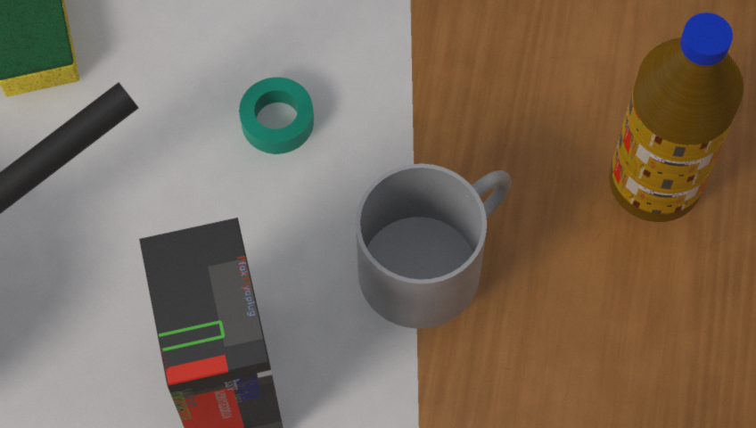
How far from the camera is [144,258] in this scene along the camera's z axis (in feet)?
3.207

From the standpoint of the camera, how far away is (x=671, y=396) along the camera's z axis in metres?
1.100

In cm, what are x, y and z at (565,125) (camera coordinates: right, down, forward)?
(13.9, -6.6, 118.6)

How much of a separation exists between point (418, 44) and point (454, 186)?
17.0 cm

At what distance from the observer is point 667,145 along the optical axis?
1047 millimetres

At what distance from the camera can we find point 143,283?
113.6cm

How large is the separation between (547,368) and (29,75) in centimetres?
43.5

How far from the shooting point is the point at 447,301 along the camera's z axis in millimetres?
1085

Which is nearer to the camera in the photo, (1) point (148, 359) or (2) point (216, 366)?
(2) point (216, 366)

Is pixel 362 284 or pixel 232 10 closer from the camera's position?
pixel 362 284

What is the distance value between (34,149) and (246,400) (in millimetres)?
222

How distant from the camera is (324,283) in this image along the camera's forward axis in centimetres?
113.6

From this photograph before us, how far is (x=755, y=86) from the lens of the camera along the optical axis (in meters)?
1.199

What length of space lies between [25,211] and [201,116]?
14.7 cm

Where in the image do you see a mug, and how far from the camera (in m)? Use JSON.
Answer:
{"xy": [423, 242], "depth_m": 1.144}

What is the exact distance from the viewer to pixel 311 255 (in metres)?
1.144

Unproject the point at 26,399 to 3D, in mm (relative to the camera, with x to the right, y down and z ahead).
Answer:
(-243, 128, 1102)

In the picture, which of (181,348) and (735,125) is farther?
(735,125)
